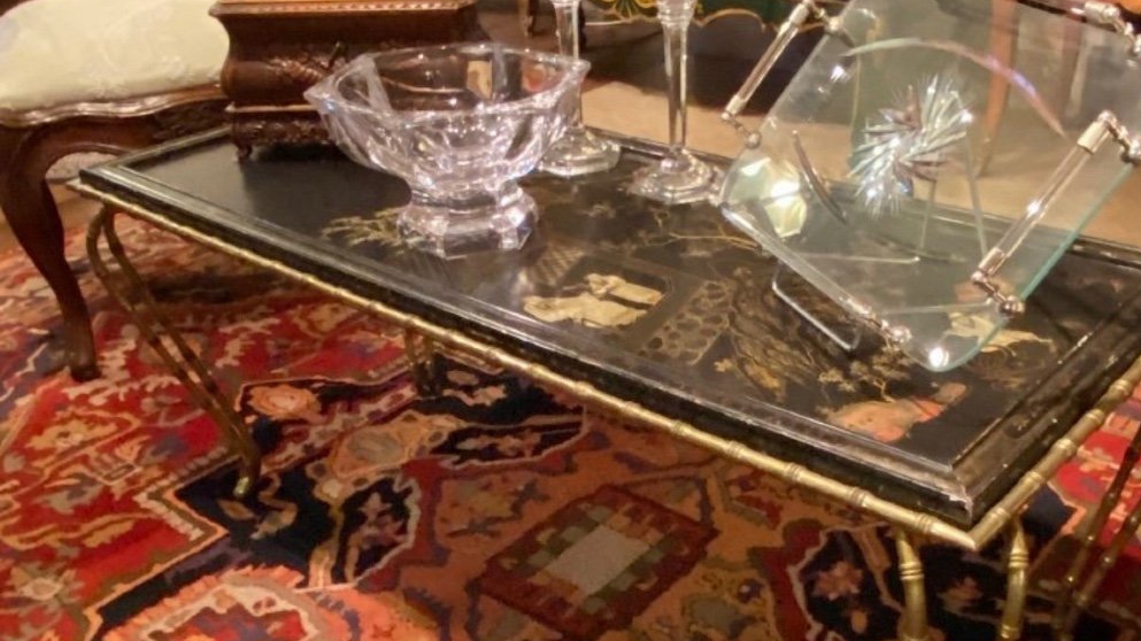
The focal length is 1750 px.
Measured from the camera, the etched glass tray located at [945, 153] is 1.59m away.
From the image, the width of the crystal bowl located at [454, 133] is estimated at 0.23m.
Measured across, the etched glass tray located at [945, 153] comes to 0.39m.
